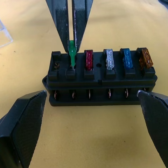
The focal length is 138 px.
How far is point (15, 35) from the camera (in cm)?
21.1
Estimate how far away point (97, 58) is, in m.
0.133
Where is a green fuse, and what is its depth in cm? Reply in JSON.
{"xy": [71, 52], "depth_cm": 11.3}
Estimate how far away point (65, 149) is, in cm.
11.7
